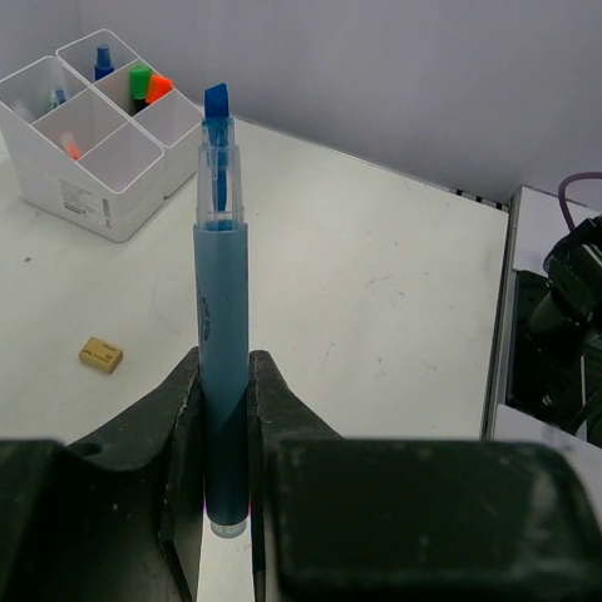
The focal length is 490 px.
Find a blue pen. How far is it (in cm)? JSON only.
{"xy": [221, 231], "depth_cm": 9.7}
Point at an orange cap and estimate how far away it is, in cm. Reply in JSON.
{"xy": [162, 84], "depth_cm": 59.1}
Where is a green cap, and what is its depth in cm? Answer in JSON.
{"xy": [139, 74], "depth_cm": 58.7}
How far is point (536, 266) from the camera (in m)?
0.603
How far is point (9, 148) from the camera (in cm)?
51.7
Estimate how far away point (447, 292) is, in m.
0.564
